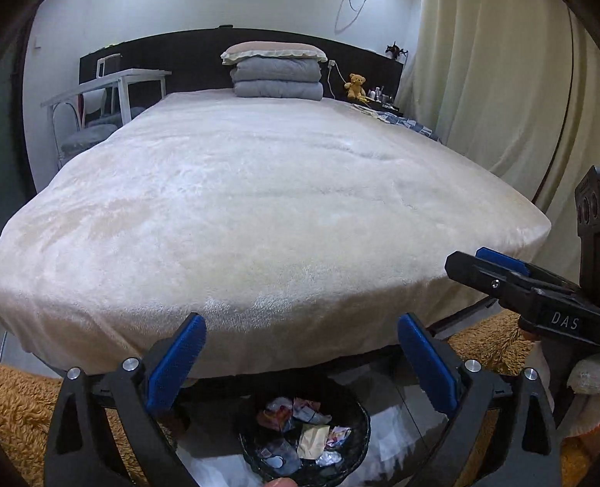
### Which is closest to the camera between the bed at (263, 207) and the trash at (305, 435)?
The bed is in front.

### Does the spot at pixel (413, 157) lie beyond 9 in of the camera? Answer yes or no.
Yes

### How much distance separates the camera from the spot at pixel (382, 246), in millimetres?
The depth is 252 mm.

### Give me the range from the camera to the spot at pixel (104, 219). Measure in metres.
Looks like 0.195 m.

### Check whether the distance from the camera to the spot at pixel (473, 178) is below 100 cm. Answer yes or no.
Yes

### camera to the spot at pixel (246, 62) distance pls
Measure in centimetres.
About 116.2 cm from the camera.

